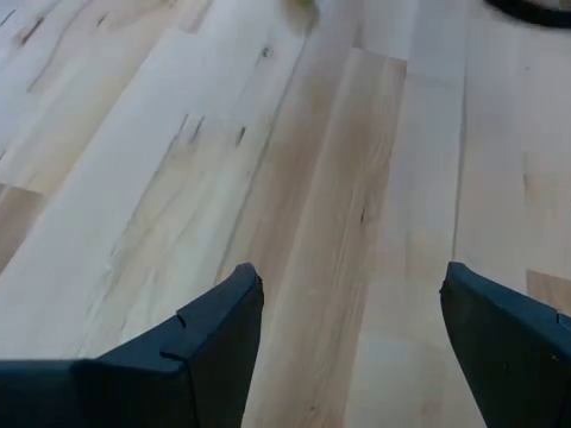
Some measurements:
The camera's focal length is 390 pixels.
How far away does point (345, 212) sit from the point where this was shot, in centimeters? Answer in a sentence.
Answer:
From the viewpoint of this photo, point (345, 212) is 21.9 centimeters away.
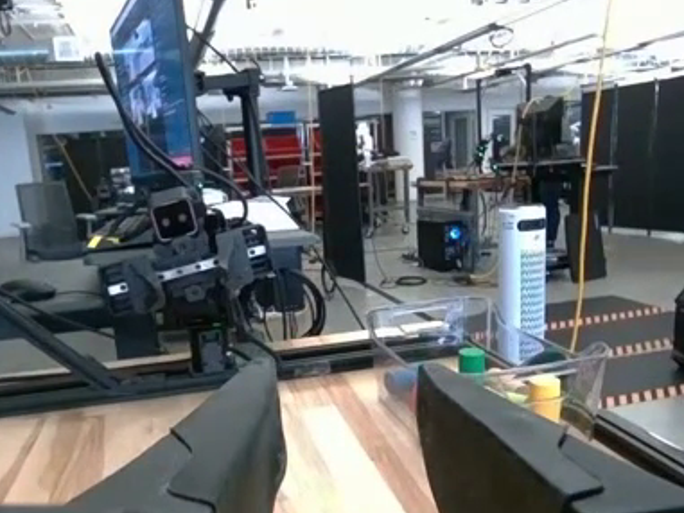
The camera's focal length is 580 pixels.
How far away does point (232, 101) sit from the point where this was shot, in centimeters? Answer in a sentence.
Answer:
From the viewpoint of this photo, point (232, 101) is 183.1 centimeters away.
